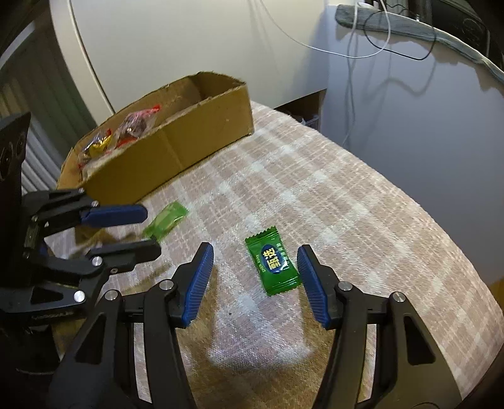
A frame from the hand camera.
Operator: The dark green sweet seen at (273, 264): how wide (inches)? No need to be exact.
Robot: approx. 1 in
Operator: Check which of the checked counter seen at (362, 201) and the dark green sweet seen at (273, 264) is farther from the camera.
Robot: the checked counter
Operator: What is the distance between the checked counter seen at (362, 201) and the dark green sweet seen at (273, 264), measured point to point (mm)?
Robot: approx. 94 mm
